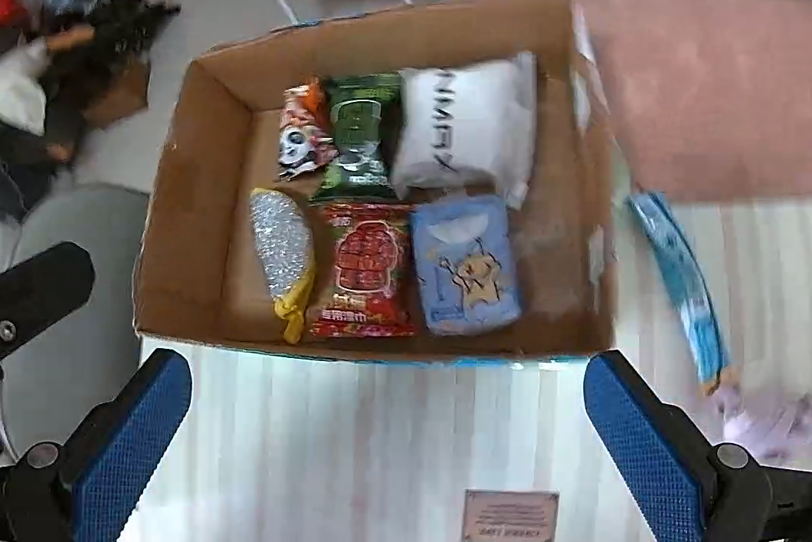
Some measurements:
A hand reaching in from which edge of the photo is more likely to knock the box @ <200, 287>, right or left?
Left.
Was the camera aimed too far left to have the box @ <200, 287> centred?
No.
